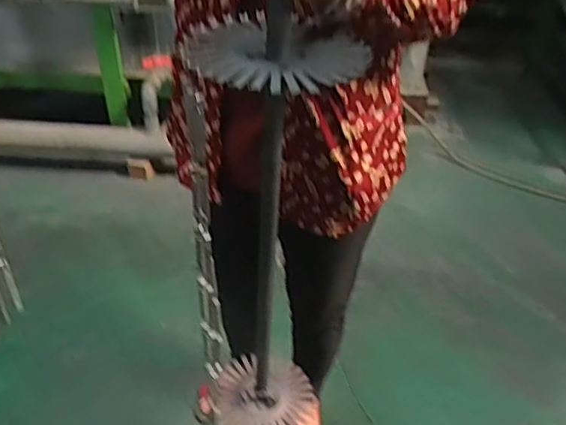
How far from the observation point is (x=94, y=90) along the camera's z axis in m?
2.50

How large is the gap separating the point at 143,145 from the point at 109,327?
0.89 metres

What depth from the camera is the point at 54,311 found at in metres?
1.72

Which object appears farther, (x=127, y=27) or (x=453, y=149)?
(x=453, y=149)

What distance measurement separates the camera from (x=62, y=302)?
68.97 inches

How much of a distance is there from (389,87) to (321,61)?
9.82 inches

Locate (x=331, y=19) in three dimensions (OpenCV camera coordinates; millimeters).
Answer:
(56, -221, 630)

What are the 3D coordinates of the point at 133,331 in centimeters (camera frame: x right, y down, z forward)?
(-45.8, 36.5, 165.1)

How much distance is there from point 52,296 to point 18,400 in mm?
362

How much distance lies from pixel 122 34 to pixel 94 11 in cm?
15.0

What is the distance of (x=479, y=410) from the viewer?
5.593ft

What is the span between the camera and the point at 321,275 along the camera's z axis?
3.620 ft

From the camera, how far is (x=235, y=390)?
1.05 metres

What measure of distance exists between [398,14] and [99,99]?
2188 millimetres

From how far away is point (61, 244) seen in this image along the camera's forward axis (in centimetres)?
196.9

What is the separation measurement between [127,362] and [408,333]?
910mm

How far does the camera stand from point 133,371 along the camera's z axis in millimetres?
1562

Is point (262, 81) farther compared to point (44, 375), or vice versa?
point (44, 375)

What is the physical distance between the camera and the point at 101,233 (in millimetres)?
2008

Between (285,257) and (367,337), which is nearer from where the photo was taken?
(285,257)

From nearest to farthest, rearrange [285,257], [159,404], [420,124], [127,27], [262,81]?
1. [262,81]
2. [285,257]
3. [159,404]
4. [127,27]
5. [420,124]

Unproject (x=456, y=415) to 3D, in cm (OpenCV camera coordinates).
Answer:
(55.8, 65.3, 172.4)

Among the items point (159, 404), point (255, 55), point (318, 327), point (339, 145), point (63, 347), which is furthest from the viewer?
point (63, 347)
